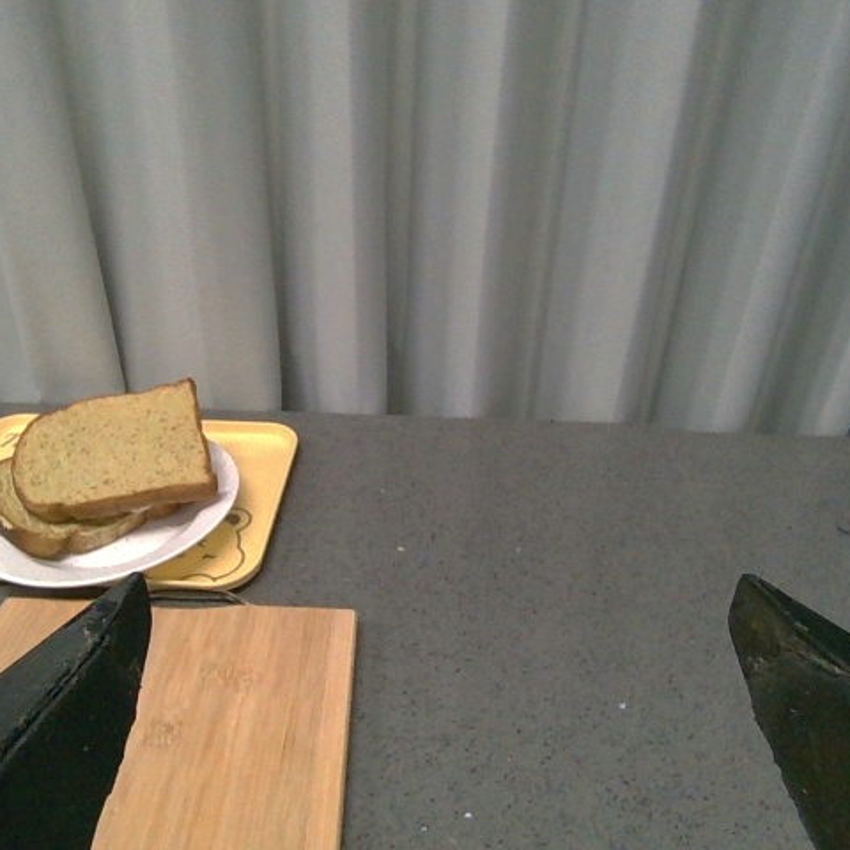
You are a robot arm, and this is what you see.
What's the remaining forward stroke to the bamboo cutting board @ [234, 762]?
Roughly 6.2 in

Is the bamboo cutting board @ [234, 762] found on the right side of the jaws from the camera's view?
Nope

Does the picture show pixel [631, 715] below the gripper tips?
Yep

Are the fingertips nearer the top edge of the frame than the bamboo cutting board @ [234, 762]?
Yep

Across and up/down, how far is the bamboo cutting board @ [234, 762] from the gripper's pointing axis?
Left 3.1 in and down 10.4 in

